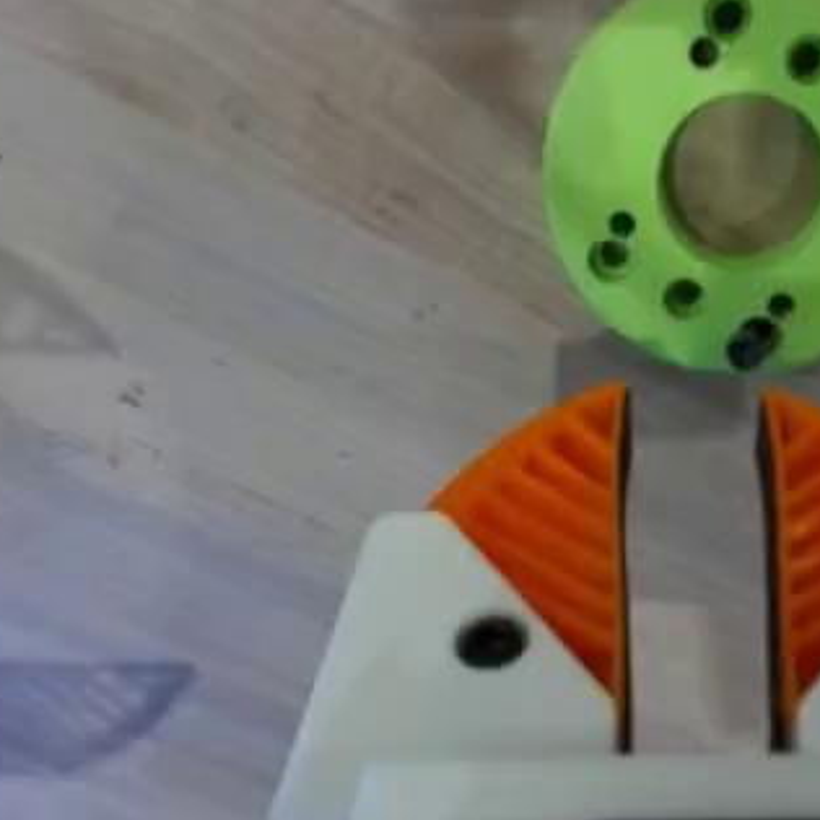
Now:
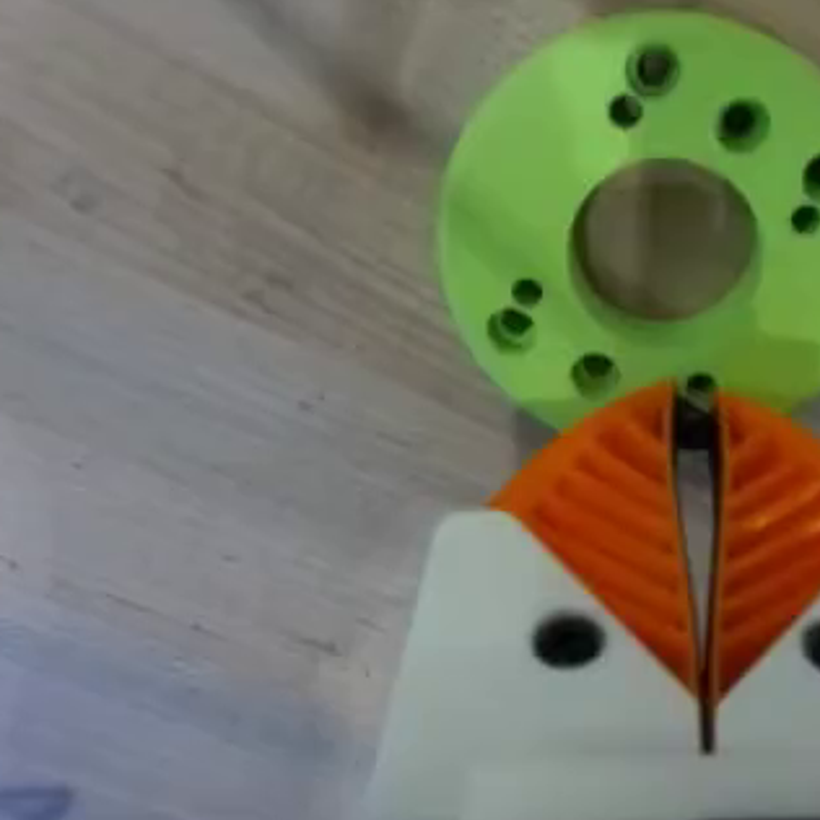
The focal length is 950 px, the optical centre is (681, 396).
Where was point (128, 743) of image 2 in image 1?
[244, 626]
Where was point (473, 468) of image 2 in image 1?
[565, 378]
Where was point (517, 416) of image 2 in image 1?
[607, 331]
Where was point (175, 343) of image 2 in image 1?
[310, 252]
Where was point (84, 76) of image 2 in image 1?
[249, 10]
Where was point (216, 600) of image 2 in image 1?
[330, 494]
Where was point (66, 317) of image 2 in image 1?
[218, 226]
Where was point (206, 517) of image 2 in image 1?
[326, 415]
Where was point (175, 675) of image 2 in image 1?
[289, 563]
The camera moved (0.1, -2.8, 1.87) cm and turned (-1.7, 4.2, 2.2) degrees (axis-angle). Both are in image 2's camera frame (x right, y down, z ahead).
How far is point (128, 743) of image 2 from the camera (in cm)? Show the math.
In image 1: (244, 626)
Lens distortion: small
Without the rotation = (244, 626) rotated by (1.7, -4.2, -2.2) degrees = (169, 623)
Shift in y = 623 - 743 = -120 px
Pixels from centre = 623 - 396 = 227 px
Depth = (focal length × move down - pixels from centre × move ahead) / shift = (950 × (-2.8) - 227 × 1.87) / (-120) = (-2660 - 424.49) / (-120) = -3084.49 / (-120) = 25.7 cm
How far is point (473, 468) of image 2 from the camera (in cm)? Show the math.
In image 1: (565, 378)
Lens distortion: small
Without the rotation = (565, 378) rotated by (1.7, -4.2, -2.2) degrees = (492, 355)
Shift in y = 355 - 468 = -113 px
Pixels from centre = 355 - 396 = -41 px
Depth = (focal length × move down - pixels from centre × move ahead) / shift = (950 × (-2.8) - (-41) × 1.87) / (-113) = (-2660 - (-76.67)) / (-113) = -2583.33 / (-113) = 22.9 cm
